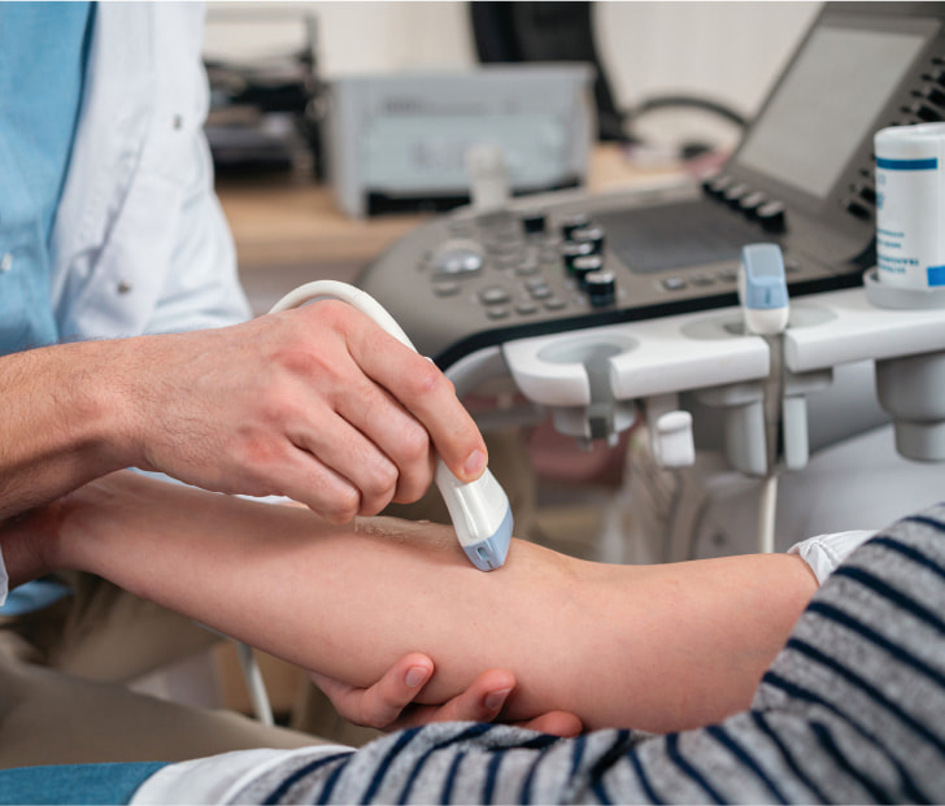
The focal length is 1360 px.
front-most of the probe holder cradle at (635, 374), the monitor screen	The probe holder cradle
